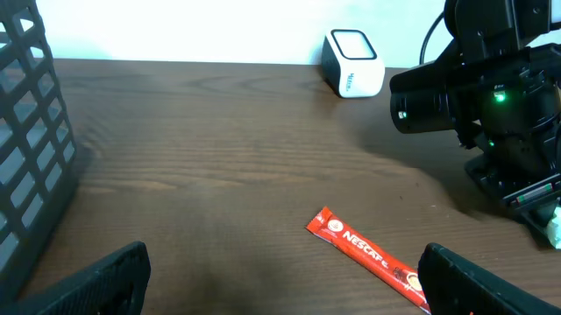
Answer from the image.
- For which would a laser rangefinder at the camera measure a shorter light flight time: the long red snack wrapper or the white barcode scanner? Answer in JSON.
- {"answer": "the long red snack wrapper"}
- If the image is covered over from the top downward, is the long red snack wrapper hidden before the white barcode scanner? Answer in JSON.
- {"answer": "no"}
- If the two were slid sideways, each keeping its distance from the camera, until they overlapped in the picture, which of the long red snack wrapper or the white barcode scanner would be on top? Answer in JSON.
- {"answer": "the long red snack wrapper"}
